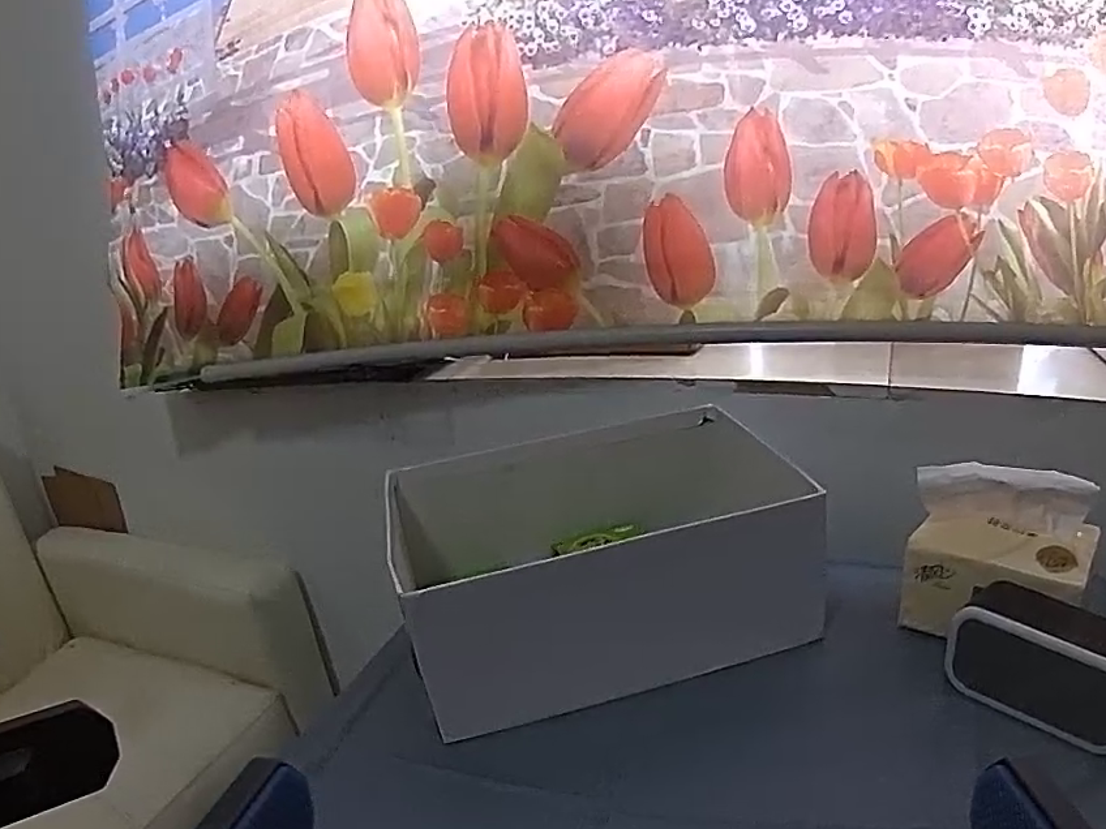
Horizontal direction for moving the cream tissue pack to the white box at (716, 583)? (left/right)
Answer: left
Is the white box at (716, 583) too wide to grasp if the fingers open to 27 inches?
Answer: no
